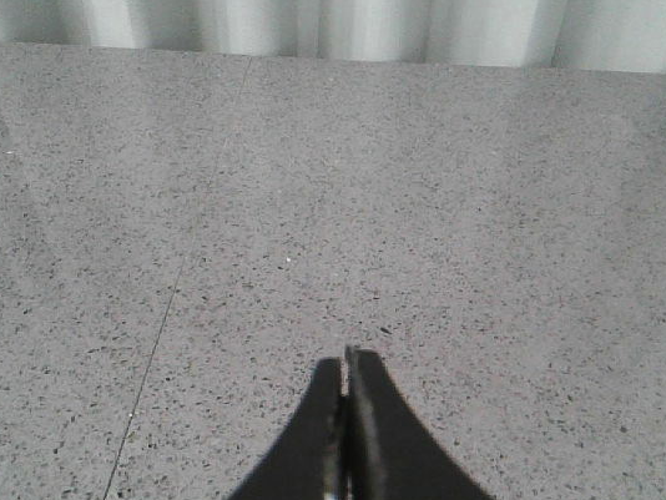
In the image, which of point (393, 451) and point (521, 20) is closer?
point (393, 451)

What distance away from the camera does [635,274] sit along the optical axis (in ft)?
1.28

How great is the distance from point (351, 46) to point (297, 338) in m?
0.39

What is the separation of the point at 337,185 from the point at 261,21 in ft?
0.82

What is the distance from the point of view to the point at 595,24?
625 millimetres

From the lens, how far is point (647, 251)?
407 mm

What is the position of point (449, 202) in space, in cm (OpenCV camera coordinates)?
(8.4, -3.4, 44.0)

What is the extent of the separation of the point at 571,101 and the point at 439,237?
9.98 inches

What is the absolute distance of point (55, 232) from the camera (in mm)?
400

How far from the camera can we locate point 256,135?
50.3 cm

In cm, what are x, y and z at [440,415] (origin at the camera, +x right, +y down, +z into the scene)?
(5.3, 8.2, 30.6)

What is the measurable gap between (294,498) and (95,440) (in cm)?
25.0

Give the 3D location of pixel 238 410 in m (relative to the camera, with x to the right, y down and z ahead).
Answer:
(-0.046, 0.079, 0.304)

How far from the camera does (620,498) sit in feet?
0.91

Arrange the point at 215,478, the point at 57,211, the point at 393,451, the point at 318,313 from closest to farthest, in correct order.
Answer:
the point at 393,451 → the point at 215,478 → the point at 318,313 → the point at 57,211

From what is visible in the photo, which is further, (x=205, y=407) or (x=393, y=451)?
(x=205, y=407)

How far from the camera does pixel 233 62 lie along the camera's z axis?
60.5 cm

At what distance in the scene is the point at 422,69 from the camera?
2.005 feet

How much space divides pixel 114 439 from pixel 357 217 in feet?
0.69

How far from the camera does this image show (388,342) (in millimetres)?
340

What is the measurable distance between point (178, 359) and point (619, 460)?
8.70 inches

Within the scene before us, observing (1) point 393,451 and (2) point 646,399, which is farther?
(2) point 646,399

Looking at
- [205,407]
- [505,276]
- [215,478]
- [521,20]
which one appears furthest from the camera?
[521,20]
